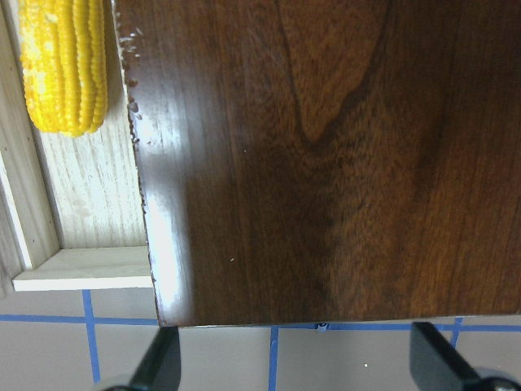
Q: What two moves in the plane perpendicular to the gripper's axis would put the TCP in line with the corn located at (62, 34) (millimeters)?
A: 137 left, 149 up
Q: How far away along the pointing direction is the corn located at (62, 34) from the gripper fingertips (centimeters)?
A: 8.8
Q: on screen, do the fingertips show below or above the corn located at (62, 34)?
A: below
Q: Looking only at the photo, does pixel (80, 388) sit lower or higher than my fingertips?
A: lower
